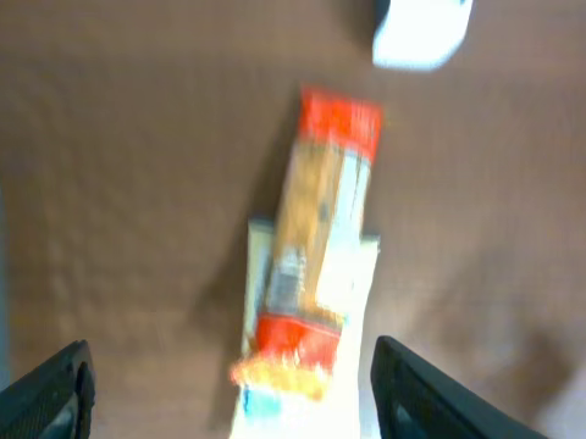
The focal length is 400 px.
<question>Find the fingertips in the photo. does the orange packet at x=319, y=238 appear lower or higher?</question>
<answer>higher</answer>
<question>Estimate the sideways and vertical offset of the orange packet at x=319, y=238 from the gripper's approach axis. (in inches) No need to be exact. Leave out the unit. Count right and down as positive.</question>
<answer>3, 5</answer>
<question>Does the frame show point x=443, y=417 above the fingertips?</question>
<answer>no</answer>
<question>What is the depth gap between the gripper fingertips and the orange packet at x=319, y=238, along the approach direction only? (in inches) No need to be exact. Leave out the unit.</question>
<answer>11</answer>
